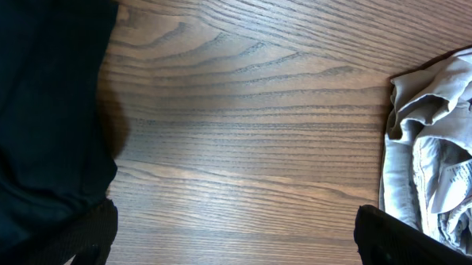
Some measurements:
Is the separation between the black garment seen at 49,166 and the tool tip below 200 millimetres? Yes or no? Yes.
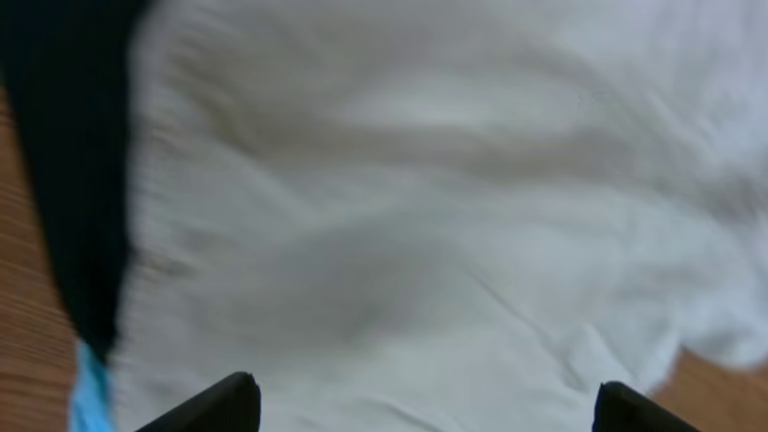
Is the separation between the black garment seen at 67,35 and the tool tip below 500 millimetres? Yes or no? Yes.
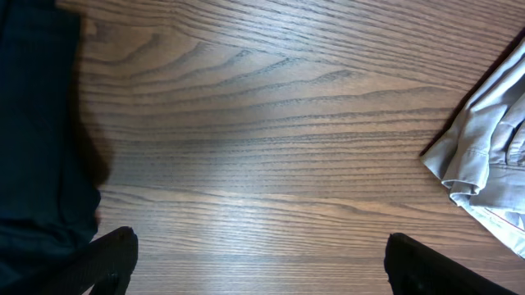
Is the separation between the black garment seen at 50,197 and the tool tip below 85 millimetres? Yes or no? No.
